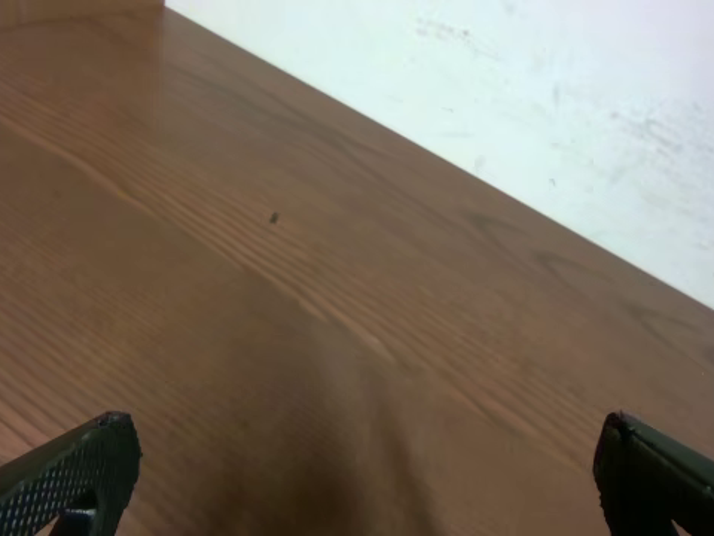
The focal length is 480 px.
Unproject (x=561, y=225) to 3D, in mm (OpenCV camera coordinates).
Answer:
(262, -54, 618)

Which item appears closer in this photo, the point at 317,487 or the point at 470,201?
the point at 317,487

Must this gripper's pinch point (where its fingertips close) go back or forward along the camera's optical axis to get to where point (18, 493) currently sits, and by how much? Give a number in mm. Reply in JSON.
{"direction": "back", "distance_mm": 30}

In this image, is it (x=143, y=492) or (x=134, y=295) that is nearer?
(x=143, y=492)

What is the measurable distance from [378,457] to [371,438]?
13 millimetres

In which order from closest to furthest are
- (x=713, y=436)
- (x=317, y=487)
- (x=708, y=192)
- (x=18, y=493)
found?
(x=18, y=493) → (x=317, y=487) → (x=713, y=436) → (x=708, y=192)

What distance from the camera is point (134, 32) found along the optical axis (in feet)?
1.958

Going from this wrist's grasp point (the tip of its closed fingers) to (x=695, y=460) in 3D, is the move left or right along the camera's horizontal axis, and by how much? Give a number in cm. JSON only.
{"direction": "right", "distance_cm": 5.3}

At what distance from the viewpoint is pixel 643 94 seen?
51.3 centimetres

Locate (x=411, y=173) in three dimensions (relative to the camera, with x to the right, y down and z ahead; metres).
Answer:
(0.065, -0.113, 0.578)

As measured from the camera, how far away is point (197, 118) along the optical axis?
1.659ft

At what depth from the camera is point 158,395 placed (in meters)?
0.283

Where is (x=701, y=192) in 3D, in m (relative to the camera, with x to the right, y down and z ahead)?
(0.387, -0.084, 0.537)

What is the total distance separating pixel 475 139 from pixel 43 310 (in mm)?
500

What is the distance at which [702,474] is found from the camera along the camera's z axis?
69 millimetres

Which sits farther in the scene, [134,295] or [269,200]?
[269,200]

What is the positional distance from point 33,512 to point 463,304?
0.395 meters

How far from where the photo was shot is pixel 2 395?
25.4 cm

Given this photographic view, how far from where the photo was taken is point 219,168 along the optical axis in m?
0.456

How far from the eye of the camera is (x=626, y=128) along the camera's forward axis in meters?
0.534

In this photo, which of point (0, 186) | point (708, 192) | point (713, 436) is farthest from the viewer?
point (708, 192)

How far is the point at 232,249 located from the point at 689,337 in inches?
19.57

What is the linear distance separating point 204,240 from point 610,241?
0.493 m

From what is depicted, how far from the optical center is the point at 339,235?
1.463 ft

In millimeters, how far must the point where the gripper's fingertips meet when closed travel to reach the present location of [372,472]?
219

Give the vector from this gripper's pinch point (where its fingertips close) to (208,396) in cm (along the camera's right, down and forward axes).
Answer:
(-8.9, 4.4, 19.8)

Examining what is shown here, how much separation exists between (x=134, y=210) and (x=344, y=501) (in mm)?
267
